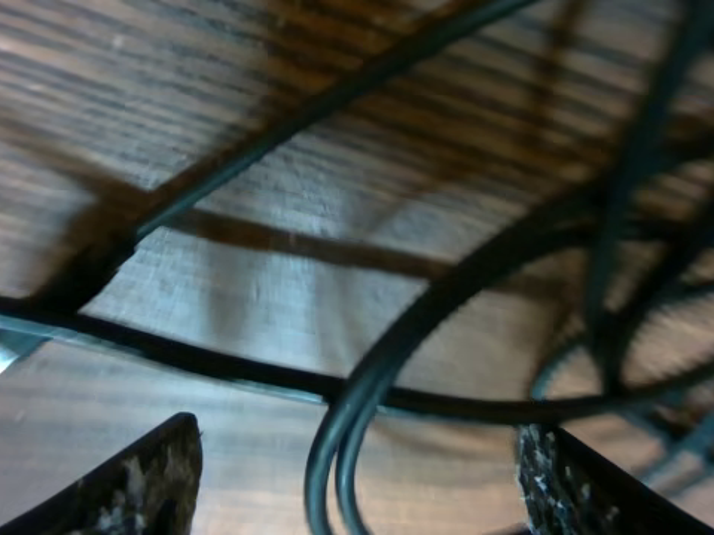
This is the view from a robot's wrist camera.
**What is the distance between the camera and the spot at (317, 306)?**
It's about 3.7 inches away.

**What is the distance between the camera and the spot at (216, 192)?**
It's about 3.2 inches away.

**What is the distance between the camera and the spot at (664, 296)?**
It's about 3.7 inches away.

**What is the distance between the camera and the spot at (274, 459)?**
It's about 4.9 inches away.

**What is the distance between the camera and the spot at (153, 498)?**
It's about 3.0 inches away.

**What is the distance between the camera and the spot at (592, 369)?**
It's about 4.2 inches away.

